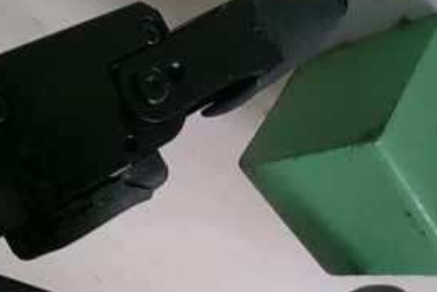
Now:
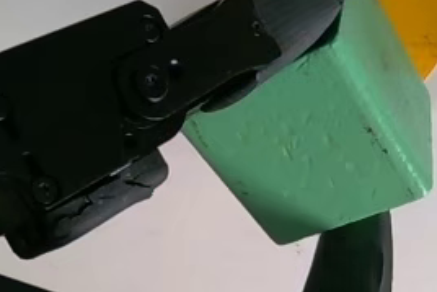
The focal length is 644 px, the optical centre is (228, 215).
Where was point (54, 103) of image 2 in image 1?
on the gripper
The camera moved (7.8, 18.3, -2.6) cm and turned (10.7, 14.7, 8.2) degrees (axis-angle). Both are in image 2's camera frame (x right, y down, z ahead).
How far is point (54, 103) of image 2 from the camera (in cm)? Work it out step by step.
Match in image 1: it moves with the camera, so can't triangulate
Estimated depth ≈ 8.7 cm
